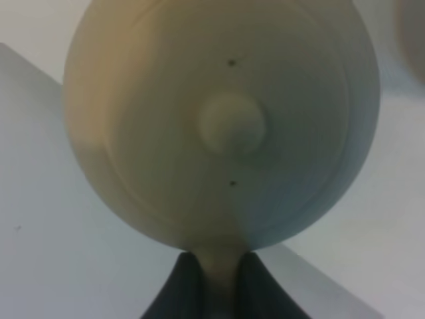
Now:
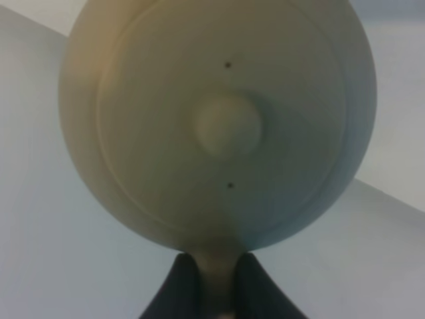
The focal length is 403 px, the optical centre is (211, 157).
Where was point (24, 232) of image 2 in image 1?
out of view
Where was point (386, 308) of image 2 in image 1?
out of view
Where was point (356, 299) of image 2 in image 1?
out of view
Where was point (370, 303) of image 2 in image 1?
out of view
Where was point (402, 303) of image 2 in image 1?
out of view
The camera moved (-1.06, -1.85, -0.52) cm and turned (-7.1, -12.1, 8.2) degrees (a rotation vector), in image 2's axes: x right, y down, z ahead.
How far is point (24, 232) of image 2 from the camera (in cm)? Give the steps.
Same point in image 1: out of view, so can't triangulate
Depth by eye ≈ 34.7 cm
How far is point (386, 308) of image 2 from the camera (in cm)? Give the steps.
Same point in image 1: out of view, so can't triangulate
Depth by eye ≈ 34.9 cm
